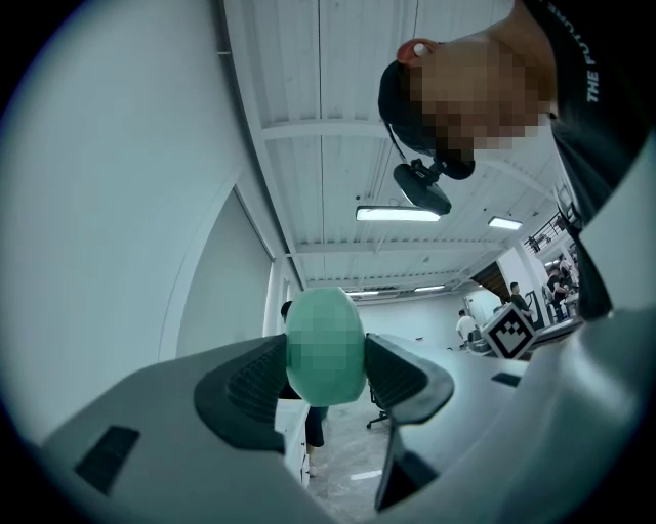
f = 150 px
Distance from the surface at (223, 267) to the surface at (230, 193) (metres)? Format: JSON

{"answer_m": 0.7}

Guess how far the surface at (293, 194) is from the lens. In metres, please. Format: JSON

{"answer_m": 1.8}

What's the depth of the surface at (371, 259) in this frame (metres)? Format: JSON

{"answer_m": 3.3}

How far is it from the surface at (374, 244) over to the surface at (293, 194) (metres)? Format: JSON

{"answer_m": 1.6}

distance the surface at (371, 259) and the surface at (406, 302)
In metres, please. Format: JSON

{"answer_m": 2.7}

